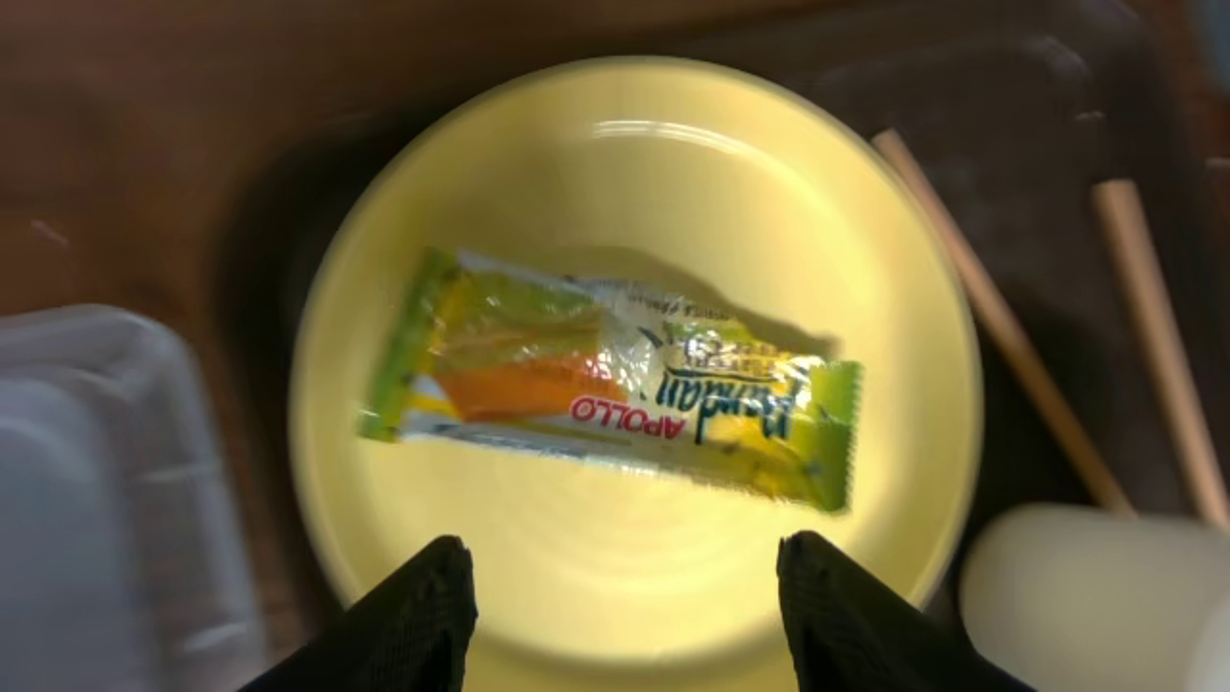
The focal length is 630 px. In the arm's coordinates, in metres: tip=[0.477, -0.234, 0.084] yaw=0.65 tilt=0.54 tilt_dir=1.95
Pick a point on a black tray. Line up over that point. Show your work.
Black tray: pixel (1013, 85)
Spot straight below the gripper: (570, 484)
Offset right in the picture ≈ 0.140 m
Offset up in the picture ≈ 0.125 m
Picture right, in the arm's axes = (cos(yaw), sin(yaw)) = (cos(0.65), sin(0.65)) = (0.796, 0.605)
Picture up, in the arm's axes = (-sin(yaw), cos(yaw)) = (-0.605, 0.796)
Move = offset right × picture right + offset up × picture up = 0.140 × (0.796, 0.605) + 0.125 × (-0.605, 0.796) = (0.036, 0.184) m
Goal = tip + move = (0.477, -0.234) + (0.036, 0.184) = (0.513, -0.050) m
Distance to move = √(0.036² + 0.184²) = 0.187 m
Lined up before the move (within 0.02 m)? 0.187 ≥ 0.02, so no
